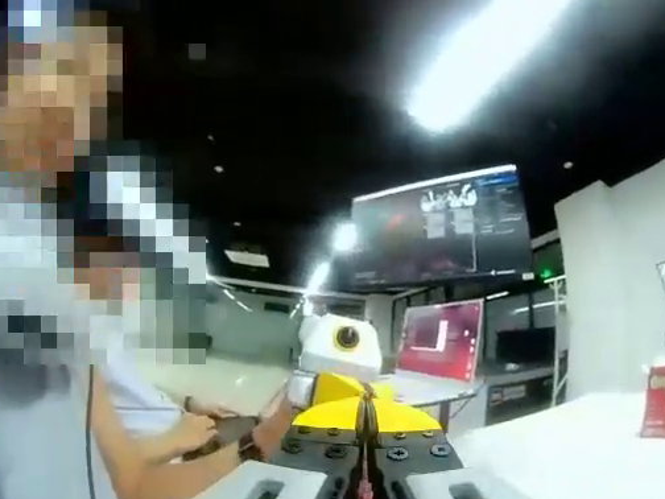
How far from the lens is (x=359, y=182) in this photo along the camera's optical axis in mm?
2939

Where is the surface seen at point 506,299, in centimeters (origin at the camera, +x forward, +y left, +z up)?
(369.2, -268.7, -75.2)

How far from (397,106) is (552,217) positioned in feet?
7.732

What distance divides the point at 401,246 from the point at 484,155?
1.954 metres

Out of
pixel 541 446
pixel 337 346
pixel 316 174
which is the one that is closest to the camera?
pixel 337 346

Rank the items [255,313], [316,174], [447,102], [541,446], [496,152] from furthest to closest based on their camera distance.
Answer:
[255,313], [316,174], [496,152], [447,102], [541,446]

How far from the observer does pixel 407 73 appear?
1.651 meters

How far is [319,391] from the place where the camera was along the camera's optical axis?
0.152m

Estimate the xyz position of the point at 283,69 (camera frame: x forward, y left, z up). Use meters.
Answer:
(1.768, 0.413, 1.360)

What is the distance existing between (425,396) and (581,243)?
270.7 centimetres

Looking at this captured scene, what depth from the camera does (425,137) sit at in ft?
7.166

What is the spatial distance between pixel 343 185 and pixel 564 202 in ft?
8.267

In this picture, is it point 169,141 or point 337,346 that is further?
point 169,141

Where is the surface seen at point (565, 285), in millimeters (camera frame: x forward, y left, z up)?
(2150, -2418, -346)

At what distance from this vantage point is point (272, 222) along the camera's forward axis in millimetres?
3956

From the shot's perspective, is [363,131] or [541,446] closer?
[541,446]

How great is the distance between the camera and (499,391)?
1809 millimetres

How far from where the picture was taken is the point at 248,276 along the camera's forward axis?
5.015 meters

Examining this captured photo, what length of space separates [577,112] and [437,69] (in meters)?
1.245

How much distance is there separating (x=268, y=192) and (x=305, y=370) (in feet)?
10.707

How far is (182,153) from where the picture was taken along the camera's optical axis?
273.0 centimetres

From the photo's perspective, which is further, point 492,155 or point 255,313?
point 255,313

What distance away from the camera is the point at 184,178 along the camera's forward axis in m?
3.181
